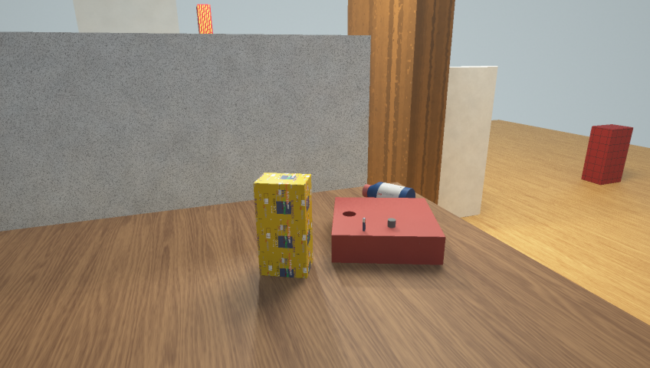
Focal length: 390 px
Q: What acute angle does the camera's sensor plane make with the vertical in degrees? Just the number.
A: 18
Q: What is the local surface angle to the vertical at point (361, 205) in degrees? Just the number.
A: 90
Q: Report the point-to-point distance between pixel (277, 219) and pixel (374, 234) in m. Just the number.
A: 0.16
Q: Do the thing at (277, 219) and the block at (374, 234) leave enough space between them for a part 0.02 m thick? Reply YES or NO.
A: YES
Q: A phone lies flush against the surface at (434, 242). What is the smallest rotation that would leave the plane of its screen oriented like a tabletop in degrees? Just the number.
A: 90
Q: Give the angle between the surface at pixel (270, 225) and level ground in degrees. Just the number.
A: 90
